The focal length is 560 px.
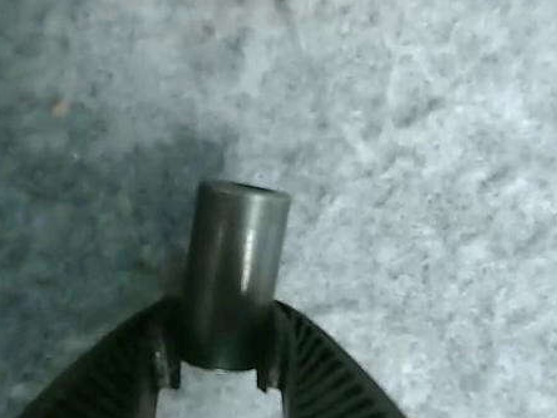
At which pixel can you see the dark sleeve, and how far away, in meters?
(235, 255), 0.109 meters

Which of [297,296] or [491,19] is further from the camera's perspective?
[491,19]

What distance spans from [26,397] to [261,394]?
0.168ft

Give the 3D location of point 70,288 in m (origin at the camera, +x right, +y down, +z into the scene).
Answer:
(-0.045, 0.017, 0.121)

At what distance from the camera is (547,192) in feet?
0.559

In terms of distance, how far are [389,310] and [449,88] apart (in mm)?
66

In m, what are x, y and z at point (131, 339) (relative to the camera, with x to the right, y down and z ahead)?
(-0.028, 0.025, 0.107)

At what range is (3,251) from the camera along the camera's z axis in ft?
0.385

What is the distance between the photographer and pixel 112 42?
13.2 cm

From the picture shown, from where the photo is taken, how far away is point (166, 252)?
12.9 cm

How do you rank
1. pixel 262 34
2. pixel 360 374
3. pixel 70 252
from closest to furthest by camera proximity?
pixel 360 374 → pixel 70 252 → pixel 262 34

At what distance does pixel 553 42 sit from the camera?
179 millimetres

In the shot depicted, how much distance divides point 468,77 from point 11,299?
134 millimetres

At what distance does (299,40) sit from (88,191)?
6.7 cm

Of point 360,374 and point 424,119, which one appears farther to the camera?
point 424,119

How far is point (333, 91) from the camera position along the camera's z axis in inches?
5.91

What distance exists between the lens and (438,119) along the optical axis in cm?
16.1

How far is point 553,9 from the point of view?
0.594 feet
